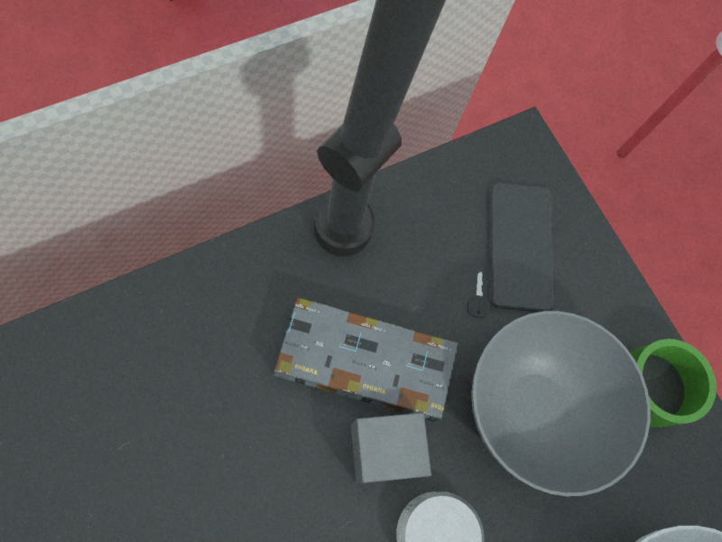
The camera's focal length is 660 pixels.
### Which of these two is further from the camera: the box @ (x=366, y=359), the point at (x=100, y=245)?
point at (x=100, y=245)

### How far off is the block @ (x=390, y=448) from the box @ (x=366, y=359)? (Unit: inches) Digits only.
4

### Nearer to camera: the block @ (x=390, y=448), or the point at (x=544, y=207)?
block @ (x=390, y=448)

### Find the real distance, not the image one, between the key @ (x=478, y=302) and the point at (x=605, y=208). (Unit: inches) Digits only.
41

